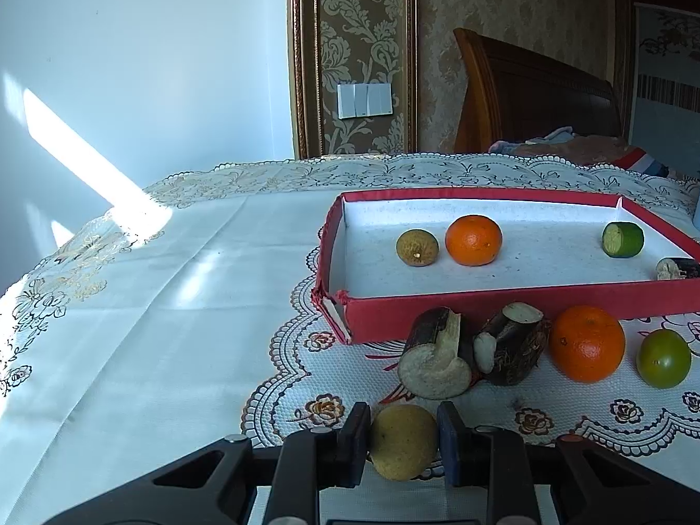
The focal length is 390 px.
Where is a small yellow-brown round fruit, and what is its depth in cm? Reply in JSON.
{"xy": [403, 442], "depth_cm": 13.1}
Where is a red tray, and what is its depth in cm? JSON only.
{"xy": [537, 297], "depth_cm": 20.5}
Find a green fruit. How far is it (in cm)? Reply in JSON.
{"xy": [664, 358], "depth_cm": 17.4}
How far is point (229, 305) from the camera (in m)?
0.250
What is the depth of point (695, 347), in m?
0.214
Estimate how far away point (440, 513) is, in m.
0.134
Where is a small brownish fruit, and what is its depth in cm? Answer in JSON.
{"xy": [417, 247], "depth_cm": 28.0}
